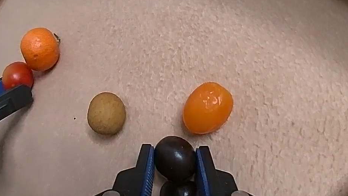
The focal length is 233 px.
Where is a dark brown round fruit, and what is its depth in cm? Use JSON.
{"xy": [175, 159], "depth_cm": 11.3}
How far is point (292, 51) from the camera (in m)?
0.122
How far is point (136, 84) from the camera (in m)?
0.150
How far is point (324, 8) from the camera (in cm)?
11.8
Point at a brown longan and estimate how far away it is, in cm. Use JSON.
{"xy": [107, 114], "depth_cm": 13.4}
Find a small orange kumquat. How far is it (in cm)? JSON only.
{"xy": [208, 107], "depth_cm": 11.5}
